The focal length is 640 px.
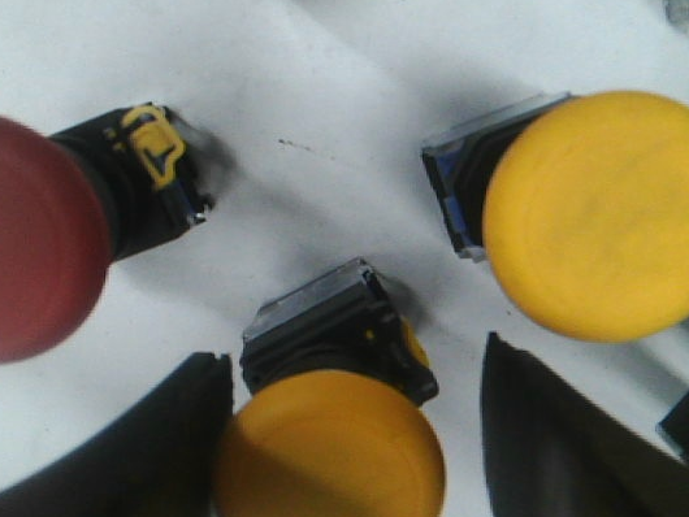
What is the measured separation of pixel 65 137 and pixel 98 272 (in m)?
0.04

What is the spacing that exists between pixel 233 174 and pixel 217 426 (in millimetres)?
77

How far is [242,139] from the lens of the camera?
165mm

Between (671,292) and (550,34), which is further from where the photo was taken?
(550,34)

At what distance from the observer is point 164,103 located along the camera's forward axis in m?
0.16

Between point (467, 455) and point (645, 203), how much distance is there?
115 millimetres

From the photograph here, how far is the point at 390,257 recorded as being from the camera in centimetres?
17.3

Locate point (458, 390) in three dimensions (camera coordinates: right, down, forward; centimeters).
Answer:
(3.2, 3.8, 18.2)

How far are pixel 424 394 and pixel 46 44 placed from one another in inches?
4.92

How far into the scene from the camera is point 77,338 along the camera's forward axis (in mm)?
178

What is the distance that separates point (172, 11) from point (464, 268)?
0.10 metres

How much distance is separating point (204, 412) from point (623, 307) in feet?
0.22

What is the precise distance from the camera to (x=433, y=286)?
175 millimetres

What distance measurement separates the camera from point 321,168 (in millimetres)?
167

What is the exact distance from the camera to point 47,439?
7.31 inches

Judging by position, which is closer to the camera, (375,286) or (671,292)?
(671,292)

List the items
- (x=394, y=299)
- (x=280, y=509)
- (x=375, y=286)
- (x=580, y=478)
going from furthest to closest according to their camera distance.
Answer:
1. (x=394, y=299)
2. (x=375, y=286)
3. (x=280, y=509)
4. (x=580, y=478)

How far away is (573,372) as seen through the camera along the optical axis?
18.0cm

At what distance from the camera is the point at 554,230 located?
9.4 centimetres

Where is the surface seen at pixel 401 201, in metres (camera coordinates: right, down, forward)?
(0.015, -0.015, 0.169)

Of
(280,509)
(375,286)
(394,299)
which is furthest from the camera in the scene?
(394,299)

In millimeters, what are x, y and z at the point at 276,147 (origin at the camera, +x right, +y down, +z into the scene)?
(-18, -29, 166)

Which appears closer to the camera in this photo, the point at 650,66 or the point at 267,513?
the point at 267,513
